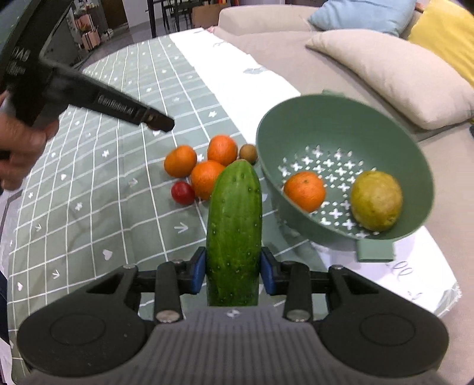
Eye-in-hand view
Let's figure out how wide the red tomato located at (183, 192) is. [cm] Around 2.6 cm across.
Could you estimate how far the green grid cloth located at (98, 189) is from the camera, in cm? Somewhere near 28.9 cm.
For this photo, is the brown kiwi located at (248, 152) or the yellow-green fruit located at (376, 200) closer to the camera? Closer: the yellow-green fruit
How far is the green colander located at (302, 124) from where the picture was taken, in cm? Around 26.4 cm.
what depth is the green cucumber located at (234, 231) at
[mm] Roughly 125 mm.
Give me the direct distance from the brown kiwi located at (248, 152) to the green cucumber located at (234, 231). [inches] Just about 6.8 in.
